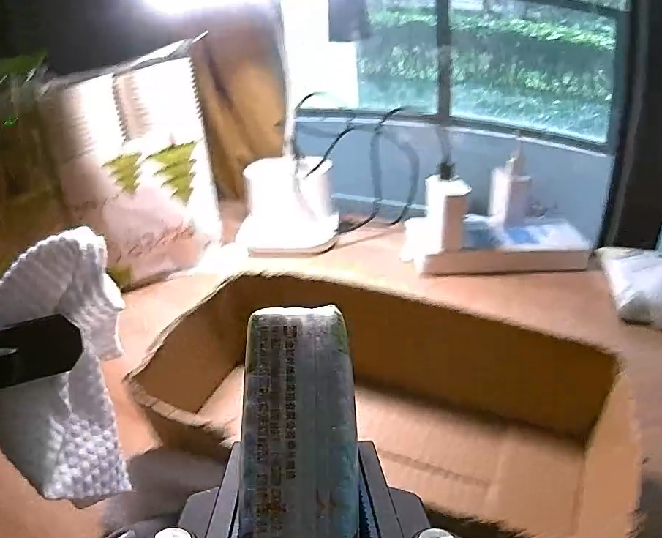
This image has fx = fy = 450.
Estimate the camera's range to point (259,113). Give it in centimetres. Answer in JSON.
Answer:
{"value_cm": 49.2}
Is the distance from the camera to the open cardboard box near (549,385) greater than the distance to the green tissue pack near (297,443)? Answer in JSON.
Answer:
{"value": true}
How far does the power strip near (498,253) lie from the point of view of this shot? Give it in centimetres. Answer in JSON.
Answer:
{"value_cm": 41.7}
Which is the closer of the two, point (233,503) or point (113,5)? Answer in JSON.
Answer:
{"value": "point (233,503)"}
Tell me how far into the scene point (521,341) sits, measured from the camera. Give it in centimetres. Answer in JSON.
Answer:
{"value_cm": 25.0}
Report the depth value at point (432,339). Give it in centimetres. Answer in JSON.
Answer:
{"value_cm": 27.6}
